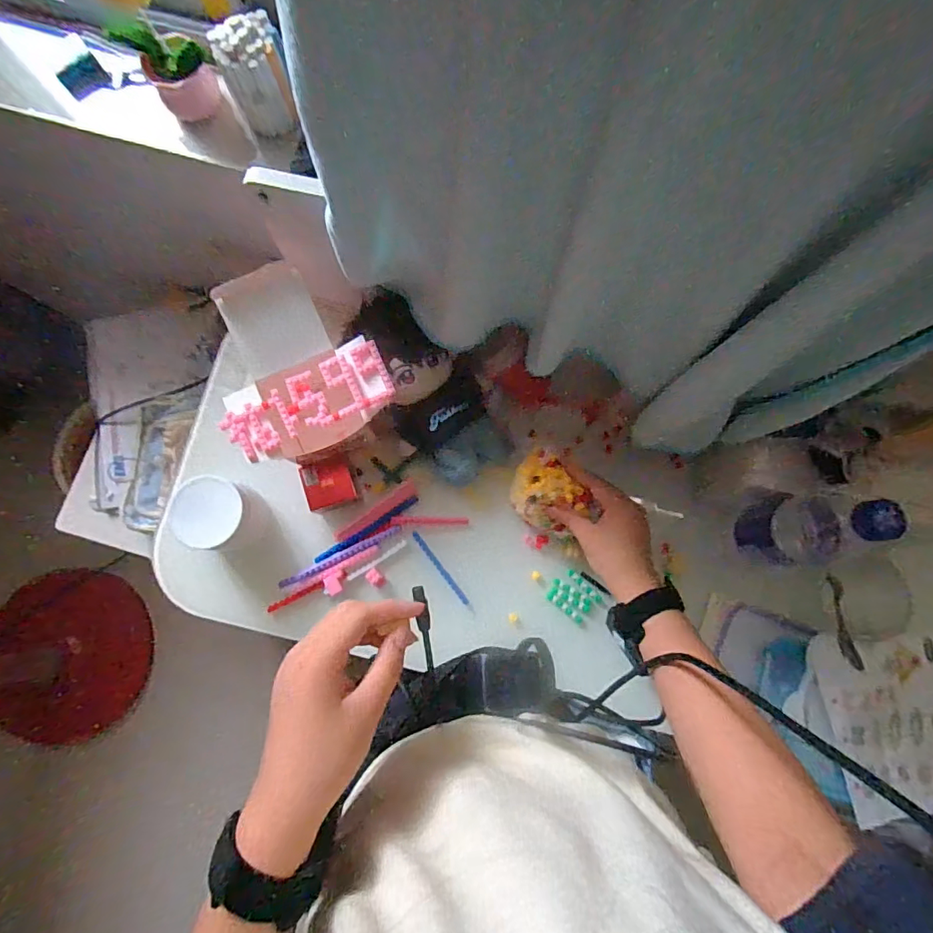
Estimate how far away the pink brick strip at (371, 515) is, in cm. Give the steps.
Endpoints: (334, 537), (415, 486)
True span ≈ 11.1 cm
Span in the image = √((415 - 334)² + (537 - 486)²) = 96 px
Focal length ≈ 490 px
Depth = focal length · true span / span in the image = 490 · 11.1 / 96 = 56.7 cm
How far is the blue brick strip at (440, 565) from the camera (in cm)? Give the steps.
Endpoints: (412, 531), (470, 608)
True span ≈ 11.2 cm
Span in the image = √((470 - 412)² + (608 - 531)²) = 96 px
Depth = focal length · true span / span in the image = 490 · 11.2 / 96 = 57.2 cm
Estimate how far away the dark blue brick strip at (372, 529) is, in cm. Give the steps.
Endpoints: (316, 563), (418, 497)
True span ≈ 14.4 cm
Span in the image = √((418 - 316)² + (563 - 497)²) = 121 px
Depth = focal length · true span / span in the image = 490 · 14.4 / 121 = 58.3 cm
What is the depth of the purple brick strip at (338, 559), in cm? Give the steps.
Endpoints: (278, 587), (399, 526)
True span ≈ 15.5 cm
Span in the image = √((399 - 278)² + (587 - 526)²) = 136 px
Depth = focal length · true span / span in the image = 490 · 15.5 / 136 = 55.8 cm
